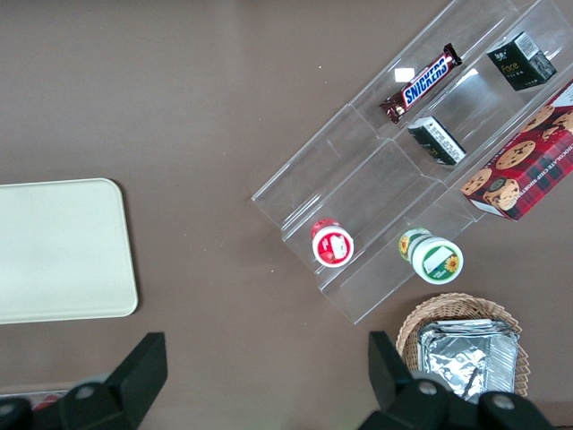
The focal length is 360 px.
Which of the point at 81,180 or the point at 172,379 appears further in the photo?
the point at 172,379

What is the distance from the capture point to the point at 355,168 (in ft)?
1.986

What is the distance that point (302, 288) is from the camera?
647 mm

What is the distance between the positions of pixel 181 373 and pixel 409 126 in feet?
1.961

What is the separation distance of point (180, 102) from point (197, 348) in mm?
448

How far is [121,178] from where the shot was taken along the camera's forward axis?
620 mm

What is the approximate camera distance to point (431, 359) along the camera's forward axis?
60.3cm

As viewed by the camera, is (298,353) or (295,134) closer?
(295,134)

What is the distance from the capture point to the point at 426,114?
22.03 inches

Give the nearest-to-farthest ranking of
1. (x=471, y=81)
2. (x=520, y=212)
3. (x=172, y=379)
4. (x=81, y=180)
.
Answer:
(x=520, y=212) < (x=471, y=81) < (x=81, y=180) < (x=172, y=379)

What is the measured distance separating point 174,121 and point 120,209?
0.182 m

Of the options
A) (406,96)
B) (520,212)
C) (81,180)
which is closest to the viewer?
(520,212)

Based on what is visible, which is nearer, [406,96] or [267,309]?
[406,96]

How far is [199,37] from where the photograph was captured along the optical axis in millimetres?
578

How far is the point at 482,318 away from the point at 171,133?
0.617m

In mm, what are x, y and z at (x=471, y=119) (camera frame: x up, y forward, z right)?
(151, 582, 292)

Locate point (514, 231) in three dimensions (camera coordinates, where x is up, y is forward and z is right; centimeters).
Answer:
(-3.3, 61.9, 38.5)

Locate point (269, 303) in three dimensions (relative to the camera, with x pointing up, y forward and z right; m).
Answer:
(-0.167, 0.652, -0.041)

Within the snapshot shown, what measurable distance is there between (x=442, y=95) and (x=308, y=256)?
0.342m

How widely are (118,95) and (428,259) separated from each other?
544mm

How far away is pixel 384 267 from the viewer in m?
0.606

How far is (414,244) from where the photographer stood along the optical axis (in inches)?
16.25

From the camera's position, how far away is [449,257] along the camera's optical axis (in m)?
0.379
